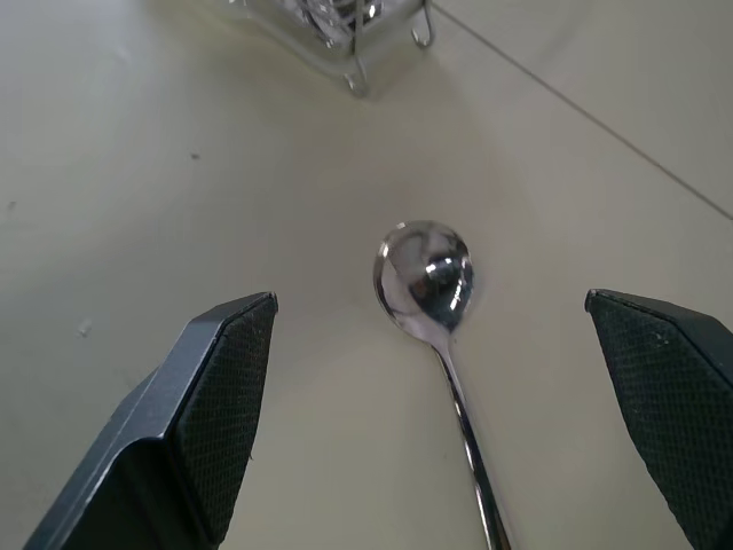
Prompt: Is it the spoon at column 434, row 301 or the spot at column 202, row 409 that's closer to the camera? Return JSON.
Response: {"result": "spot at column 202, row 409"}

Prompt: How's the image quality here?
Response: A bit soft and dim, but readable

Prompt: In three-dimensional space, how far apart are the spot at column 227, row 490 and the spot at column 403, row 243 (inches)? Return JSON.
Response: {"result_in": 6.0}

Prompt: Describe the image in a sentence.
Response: A shiny metal spoon lies on a pale surface between two dark gripper fingers, with part of a wire rack visible at the top.

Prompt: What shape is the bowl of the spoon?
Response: It's rounded, close to a circle.

